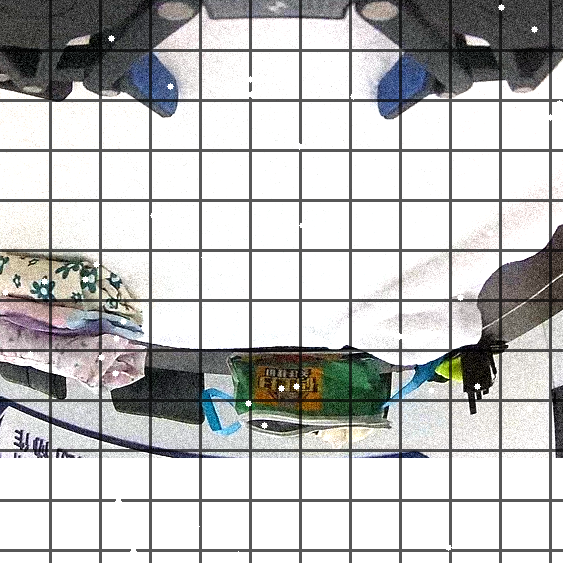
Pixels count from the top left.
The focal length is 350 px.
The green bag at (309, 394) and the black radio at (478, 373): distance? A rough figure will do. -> about 13 inches
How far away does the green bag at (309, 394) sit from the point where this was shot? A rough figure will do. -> about 23 inches
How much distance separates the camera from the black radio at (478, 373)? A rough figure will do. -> about 22 inches
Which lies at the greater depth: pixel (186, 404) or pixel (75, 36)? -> pixel (186, 404)
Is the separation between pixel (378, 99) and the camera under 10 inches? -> yep
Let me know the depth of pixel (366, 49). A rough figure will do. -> about 5 inches
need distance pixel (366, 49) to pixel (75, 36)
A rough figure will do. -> about 5 inches
